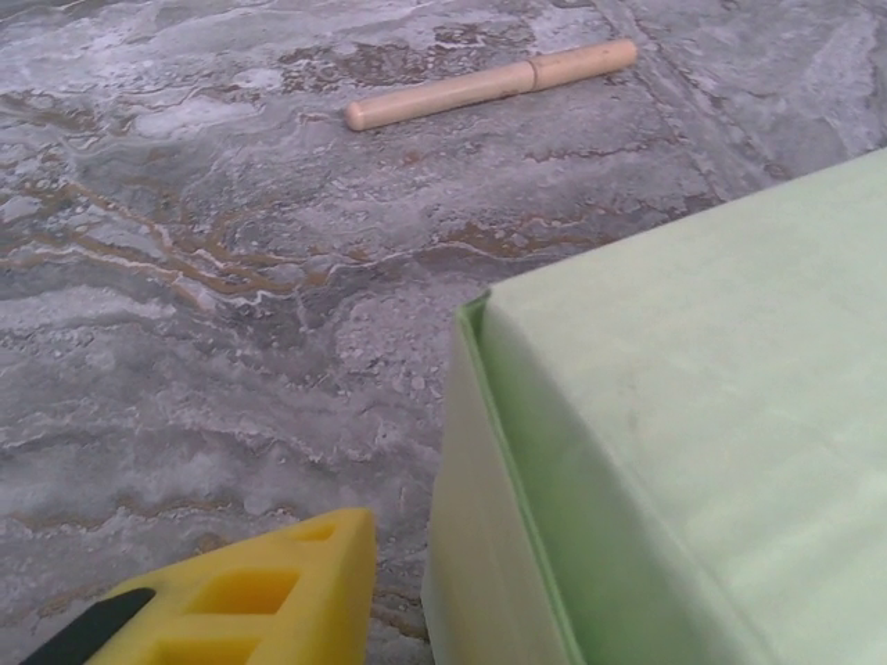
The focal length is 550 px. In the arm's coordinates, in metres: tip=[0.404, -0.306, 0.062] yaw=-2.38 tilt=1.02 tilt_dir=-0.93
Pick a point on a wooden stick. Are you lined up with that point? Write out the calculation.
Wooden stick: at (492, 83)
Spot straight below the gripper: (457, 537)
Error right in the picture ~ 0.021 m
Error up in the picture ~ 0.178 m
Picture right, in the arm's axes = (cos(yaw), sin(yaw)) = (cos(-2.38), sin(-2.38)) = (-0.724, -0.690)
Picture up, in the arm's axes = (-sin(yaw), cos(yaw)) = (0.690, -0.724)
Move = error right * picture right + error up * picture up = 0.021 * (-0.724, -0.690) + 0.178 * (0.690, -0.724) = (0.108, -0.143) m
Target = tip + move = (0.404, -0.306) + (0.108, -0.143) = (0.512, -0.449) m
Length of the move = sqrt(0.108**2 + (-0.143)**2) = 0.179 m
Lined up (within 0.02 m)? 0.179 >= 0.02, so no
